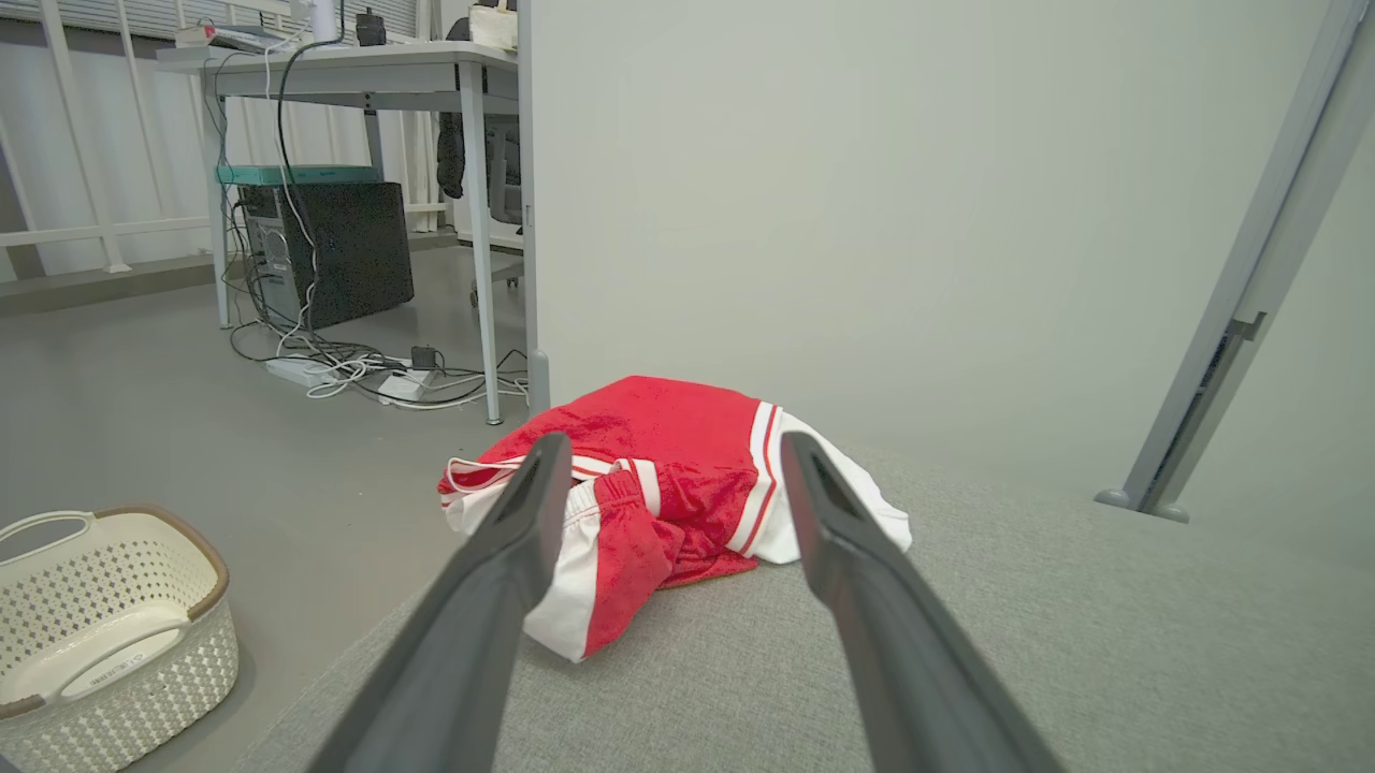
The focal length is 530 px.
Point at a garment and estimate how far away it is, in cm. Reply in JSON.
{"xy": [666, 495], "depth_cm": 28.4}
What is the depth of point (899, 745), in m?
0.06
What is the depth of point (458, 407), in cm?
131.7
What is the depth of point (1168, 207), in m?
0.57
